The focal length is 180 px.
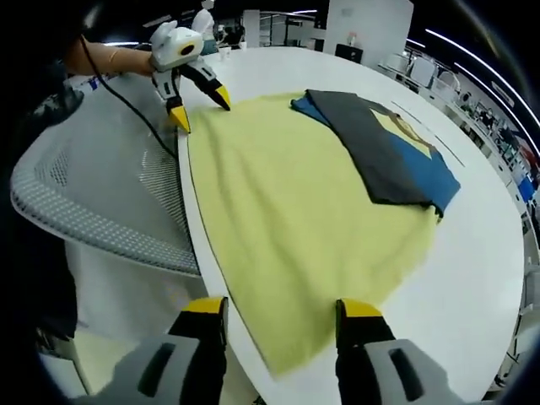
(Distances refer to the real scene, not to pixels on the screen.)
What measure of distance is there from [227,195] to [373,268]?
148 millimetres

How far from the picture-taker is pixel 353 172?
188 mm

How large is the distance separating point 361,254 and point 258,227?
3.57 inches

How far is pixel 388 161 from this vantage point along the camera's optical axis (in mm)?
202

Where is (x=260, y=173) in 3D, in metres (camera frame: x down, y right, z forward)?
(-0.045, -0.019, 0.180)

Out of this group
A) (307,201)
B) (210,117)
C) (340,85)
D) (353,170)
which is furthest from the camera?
(340,85)

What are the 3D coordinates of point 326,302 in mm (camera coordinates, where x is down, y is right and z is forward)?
(63, 35, 118)

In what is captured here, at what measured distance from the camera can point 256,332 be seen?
0.106 metres

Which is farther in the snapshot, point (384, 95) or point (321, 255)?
point (384, 95)

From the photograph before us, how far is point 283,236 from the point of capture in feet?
0.475

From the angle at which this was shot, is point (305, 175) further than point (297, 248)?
Yes

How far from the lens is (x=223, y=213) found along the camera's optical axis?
0.506 feet

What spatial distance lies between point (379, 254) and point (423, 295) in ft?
0.223

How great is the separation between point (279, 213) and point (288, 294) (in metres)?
0.068

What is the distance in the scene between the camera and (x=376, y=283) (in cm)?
12.5

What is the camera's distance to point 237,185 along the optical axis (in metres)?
0.171

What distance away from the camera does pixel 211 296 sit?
0.395 ft
